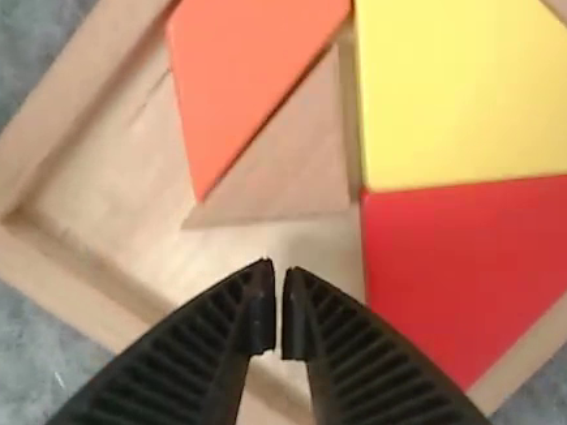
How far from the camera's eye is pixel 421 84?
0.385 feet

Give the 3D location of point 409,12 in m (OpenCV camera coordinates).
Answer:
(0.025, -0.039, 0.113)

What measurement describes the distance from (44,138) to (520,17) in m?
0.10

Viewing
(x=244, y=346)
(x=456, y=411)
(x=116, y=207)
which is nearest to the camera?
(x=456, y=411)

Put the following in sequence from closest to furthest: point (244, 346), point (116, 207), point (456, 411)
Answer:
point (456, 411) < point (244, 346) < point (116, 207)

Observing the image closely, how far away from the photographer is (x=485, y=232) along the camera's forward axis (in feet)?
0.42

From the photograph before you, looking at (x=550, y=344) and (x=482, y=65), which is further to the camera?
(x=550, y=344)

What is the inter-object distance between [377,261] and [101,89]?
67mm

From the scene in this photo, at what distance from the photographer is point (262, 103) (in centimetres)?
11.8

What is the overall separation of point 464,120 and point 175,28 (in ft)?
0.20

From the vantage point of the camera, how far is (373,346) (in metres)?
0.10

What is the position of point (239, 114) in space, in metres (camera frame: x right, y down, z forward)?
(-0.009, -0.020, 0.119)

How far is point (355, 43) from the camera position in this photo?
0.383 ft

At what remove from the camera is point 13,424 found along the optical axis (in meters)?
0.15

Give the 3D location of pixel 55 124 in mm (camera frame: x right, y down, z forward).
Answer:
(-45, -17, 118)

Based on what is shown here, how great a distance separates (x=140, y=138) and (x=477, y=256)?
77 mm

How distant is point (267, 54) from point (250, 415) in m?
0.09

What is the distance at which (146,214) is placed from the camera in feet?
0.43

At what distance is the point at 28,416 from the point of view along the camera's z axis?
146mm

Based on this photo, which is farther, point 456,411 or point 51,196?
point 51,196

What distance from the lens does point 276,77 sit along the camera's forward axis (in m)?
0.12

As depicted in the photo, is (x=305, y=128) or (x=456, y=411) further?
(x=305, y=128)
